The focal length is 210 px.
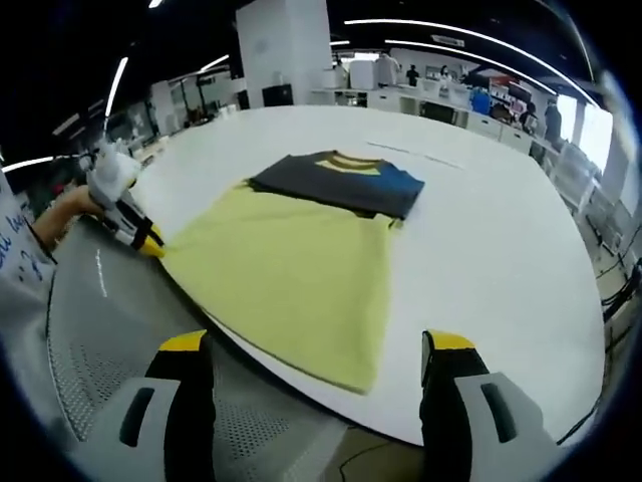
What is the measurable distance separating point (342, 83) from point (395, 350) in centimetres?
286.5

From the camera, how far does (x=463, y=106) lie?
1520 mm

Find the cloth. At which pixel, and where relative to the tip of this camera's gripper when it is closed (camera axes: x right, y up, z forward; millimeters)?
(291, 277), offset (-41, 13, 119)

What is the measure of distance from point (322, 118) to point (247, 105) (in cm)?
304.5

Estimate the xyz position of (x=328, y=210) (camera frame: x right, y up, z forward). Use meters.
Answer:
(0.018, 0.049, 0.334)

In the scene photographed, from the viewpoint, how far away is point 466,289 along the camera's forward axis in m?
0.21

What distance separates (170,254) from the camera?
29.5cm

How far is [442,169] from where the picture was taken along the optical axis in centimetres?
42.7

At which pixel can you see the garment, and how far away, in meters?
(336, 183), 0.388 meters

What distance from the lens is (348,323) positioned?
0.648 feet

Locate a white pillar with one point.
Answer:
[286,50]

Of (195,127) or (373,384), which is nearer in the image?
(373,384)

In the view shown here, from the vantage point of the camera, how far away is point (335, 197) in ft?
1.15

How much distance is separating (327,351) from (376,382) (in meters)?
0.06

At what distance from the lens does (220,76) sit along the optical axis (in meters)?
4.21

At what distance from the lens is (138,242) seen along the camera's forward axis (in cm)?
25.3

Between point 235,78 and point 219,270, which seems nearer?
point 219,270

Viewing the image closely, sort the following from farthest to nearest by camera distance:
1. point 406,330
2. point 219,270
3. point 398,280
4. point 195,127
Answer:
point 195,127 → point 219,270 → point 398,280 → point 406,330

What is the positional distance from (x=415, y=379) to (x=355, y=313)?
0.09 m

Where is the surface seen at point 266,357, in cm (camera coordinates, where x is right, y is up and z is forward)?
(-5.0, -11.5, 18.3)
